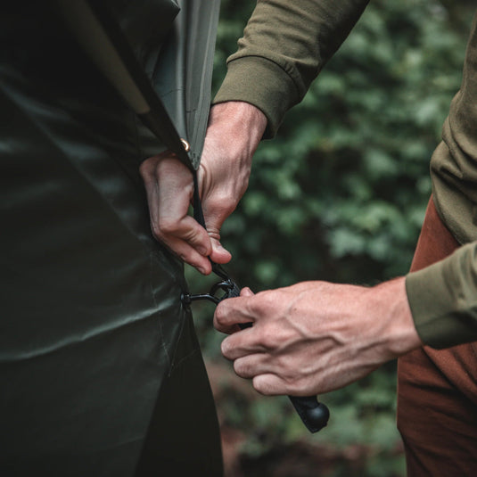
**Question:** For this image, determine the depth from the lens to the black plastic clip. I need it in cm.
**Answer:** approximately 78.7cm

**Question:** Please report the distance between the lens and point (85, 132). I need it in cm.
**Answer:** approximately 67.9cm

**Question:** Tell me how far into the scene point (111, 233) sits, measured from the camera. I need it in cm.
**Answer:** approximately 70.4cm

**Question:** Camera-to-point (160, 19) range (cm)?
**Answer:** approximately 72.9cm

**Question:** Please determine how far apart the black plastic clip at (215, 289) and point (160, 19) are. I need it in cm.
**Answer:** approximately 26.3cm

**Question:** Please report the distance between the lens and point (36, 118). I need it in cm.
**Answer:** approximately 63.7cm

